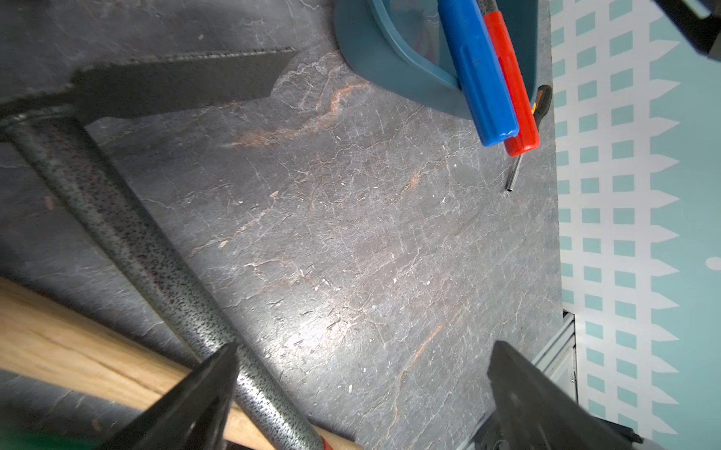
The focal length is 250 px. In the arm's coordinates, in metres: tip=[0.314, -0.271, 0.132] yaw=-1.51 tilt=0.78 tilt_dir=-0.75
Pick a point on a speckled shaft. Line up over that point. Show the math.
Speckled shaft: at (156, 264)
Where the gripper would land: (272, 295)
Offset right in the picture ≈ -0.065 m
Offset up in the picture ≈ 0.032 m
Picture right, in the arm's axes = (cos(yaw), sin(yaw)) = (cos(-1.51), sin(-1.51)) = (0.061, -0.998)
Picture up, in the arm's axes = (-sin(yaw), cos(yaw)) = (0.998, 0.061)
Move = offset right * picture right + offset up * picture up = -0.065 * (0.061, -0.998) + 0.032 * (0.998, 0.061) = (0.028, 0.067) m
Goal = tip + move = (0.314, -0.271) + (0.028, 0.067) = (0.342, -0.204) m
Distance to move = sqrt(0.028^2 + 0.067^2) = 0.073 m
Lined up before moving (within 0.02 m)? 0.073 >= 0.02, so no
